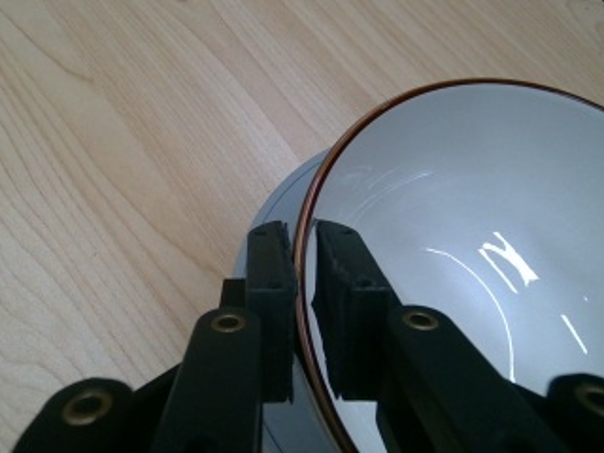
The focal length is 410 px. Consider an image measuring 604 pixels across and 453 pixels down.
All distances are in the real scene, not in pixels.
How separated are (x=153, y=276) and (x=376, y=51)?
150mm

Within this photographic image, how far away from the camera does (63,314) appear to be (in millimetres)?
146

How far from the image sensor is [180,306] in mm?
152

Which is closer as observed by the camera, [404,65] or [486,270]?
[486,270]

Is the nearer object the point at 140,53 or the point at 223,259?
the point at 223,259

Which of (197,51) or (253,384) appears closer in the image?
(253,384)

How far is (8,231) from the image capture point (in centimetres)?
15.3

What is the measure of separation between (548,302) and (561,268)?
0.044 ft

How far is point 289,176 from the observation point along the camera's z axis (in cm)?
17.2

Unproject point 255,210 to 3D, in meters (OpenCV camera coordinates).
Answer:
(-0.019, -0.007, 0.169)

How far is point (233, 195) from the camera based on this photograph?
170 millimetres

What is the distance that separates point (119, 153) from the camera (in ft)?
0.559

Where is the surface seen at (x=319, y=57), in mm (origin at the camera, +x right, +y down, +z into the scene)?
(8, -82, 200)

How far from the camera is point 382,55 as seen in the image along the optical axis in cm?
20.5

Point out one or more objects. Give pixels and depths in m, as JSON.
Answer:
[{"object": "white bowl", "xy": [482, 234], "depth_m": 0.147}, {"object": "grey plate", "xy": [289, 201], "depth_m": 0.167}]

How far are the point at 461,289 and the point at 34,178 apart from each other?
17.5cm

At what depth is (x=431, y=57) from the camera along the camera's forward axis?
8.19 inches
